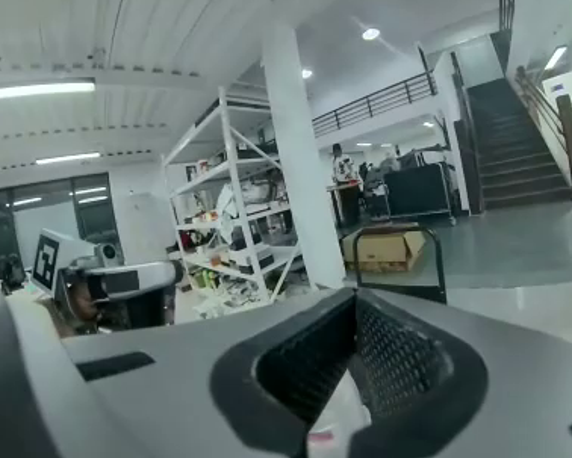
Pixel (198, 262) has a depth from the camera of 9.0 ft.
Checking pixel (182, 103) against pixel (236, 254), the one with less depth is pixel (236, 254).
The distance between the lens and pixel (182, 108) is 11.7 ft.
The image puts pixel (297, 283) at a depth of 7.6 ft.
Pixel (456, 207) has a depth from the camera of 8.5 ft.
The camera is separated from pixel (537, 2) by 2.3 ft.
As the crow flies, pixel (198, 262) to pixel (182, 108) is 8.6 ft.
